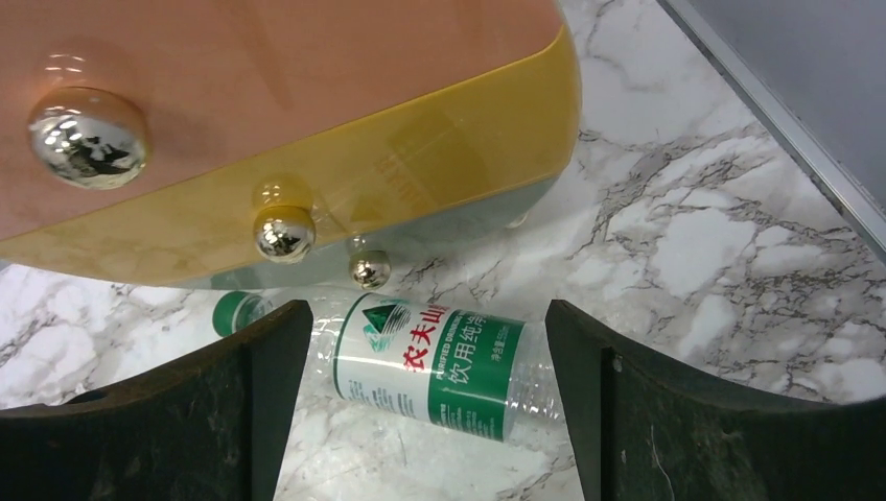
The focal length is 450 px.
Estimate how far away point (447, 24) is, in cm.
10.0
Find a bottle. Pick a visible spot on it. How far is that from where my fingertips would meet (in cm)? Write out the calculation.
Where the fingertips would meet: pixel (425, 309), depth ≈ 14.9 cm
Bottle: pixel (447, 365), depth ≈ 21.6 cm
Ahead = object depth - fingertip depth = 21.6 - 14.9 = 6.7 cm
Right of the fingertips ≈ 0.8 cm
Down from the fingertips ≈ 3.5 cm
Straight-line distance = √(ahead² + right² + down²) = √(6.7² + 0.8² + 3.5²) = 7.6 cm
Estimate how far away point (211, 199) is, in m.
0.15
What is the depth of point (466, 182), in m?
0.17
